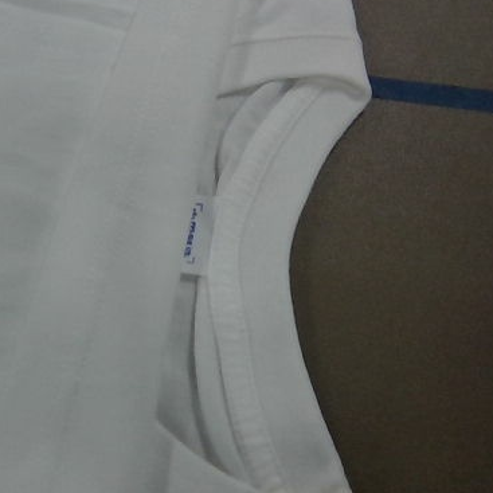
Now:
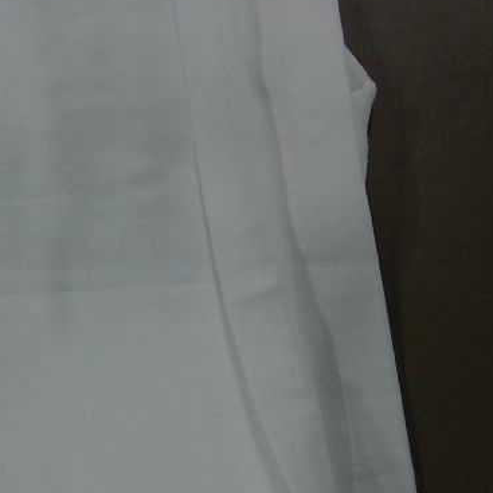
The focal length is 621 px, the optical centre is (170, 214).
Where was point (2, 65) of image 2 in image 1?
out of view
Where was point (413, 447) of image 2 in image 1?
out of view
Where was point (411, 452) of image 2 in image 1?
out of view
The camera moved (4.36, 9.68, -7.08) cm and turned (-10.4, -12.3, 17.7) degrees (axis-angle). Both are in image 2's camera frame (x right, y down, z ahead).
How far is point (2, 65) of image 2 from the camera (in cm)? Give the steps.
Match in image 1: out of view, so can't triangulate
Estimated depth ≈ 29.3 cm
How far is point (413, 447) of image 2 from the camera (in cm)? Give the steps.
Match in image 1: out of view, so can't triangulate
Estimated depth ≈ 21.7 cm
